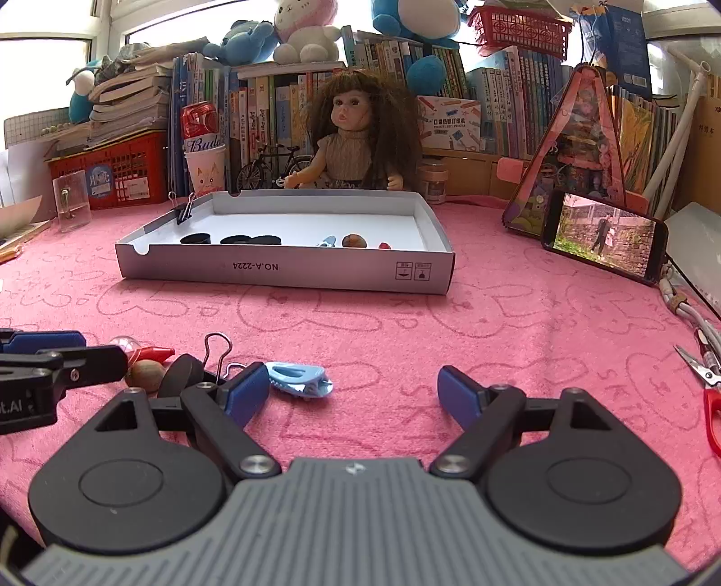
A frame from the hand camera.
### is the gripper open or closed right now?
It's open.

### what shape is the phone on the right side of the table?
It's a thin, flat rectangle with rounded corners.

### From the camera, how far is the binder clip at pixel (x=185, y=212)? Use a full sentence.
The binder clip at pixel (x=185, y=212) has a depth from the camera of 37.5 cm.

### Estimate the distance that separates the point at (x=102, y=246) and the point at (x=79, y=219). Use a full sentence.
A string stretched from the point at (x=102, y=246) to the point at (x=79, y=219) would measure 21.1 cm.

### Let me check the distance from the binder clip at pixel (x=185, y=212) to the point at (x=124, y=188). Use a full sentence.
The distance of the binder clip at pixel (x=185, y=212) from the point at (x=124, y=188) is about 36.4 cm.

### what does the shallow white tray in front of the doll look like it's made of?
It looks like it's made of cardboard.

